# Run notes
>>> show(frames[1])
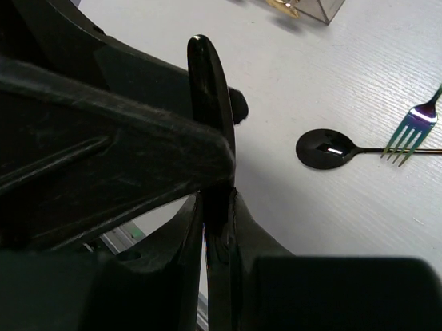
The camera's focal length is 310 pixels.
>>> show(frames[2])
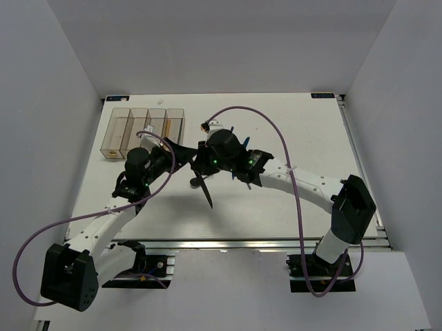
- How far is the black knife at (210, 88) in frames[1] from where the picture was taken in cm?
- 12.9 cm
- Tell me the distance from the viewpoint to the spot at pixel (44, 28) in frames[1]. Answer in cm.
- 13.9 cm
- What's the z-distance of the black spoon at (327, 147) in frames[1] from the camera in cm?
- 29.0 cm
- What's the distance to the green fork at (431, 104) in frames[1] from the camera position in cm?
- 26.1 cm
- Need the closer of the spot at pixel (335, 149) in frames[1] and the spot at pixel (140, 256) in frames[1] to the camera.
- The spot at pixel (140, 256) in frames[1]
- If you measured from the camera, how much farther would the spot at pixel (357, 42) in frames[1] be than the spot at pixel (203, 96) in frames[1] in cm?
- 16.4 cm
